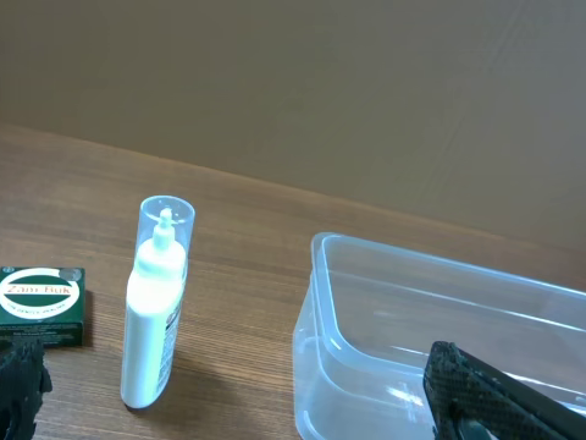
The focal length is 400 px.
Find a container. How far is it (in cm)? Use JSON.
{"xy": [396, 298], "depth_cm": 32.8}
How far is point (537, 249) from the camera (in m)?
0.61
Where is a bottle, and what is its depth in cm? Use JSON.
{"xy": [159, 274], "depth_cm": 21.1}
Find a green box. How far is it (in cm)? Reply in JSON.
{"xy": [34, 312], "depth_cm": 27.5}
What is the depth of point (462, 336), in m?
0.34
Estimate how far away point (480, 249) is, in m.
0.57
